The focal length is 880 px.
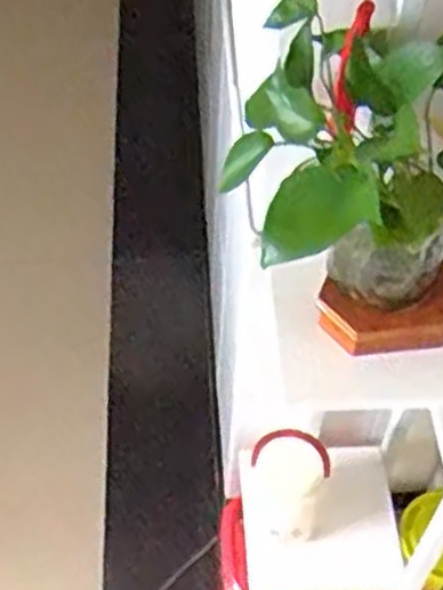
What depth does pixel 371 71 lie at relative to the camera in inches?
27.01

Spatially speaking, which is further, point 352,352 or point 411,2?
point 352,352

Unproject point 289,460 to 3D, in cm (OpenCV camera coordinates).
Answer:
(8.5, 20.8, 112.0)

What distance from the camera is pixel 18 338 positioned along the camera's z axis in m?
2.090

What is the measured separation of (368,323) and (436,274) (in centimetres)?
7.3

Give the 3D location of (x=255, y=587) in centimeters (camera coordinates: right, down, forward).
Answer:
(4.3, 37.5, 114.4)

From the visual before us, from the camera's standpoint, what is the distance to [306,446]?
112.1cm

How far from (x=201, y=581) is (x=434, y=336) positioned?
0.845 m

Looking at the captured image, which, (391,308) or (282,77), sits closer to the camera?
(282,77)

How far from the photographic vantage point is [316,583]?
115.9cm

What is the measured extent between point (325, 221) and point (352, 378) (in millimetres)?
250

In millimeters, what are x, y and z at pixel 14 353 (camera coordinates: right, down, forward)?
(-493, 139, 2101)

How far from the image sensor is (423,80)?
2.101 feet

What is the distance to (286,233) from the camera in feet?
2.087

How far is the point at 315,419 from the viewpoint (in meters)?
1.195

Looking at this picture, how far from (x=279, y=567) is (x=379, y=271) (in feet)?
1.778

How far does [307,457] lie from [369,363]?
33.3cm

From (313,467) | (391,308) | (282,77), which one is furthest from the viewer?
(313,467)

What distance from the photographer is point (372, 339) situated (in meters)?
0.785

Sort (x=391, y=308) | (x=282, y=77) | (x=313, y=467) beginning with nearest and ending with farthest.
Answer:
(x=282, y=77), (x=391, y=308), (x=313, y=467)

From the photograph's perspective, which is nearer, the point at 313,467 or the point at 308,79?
the point at 308,79

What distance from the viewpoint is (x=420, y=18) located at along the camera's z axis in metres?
0.705

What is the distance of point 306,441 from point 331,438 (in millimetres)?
118
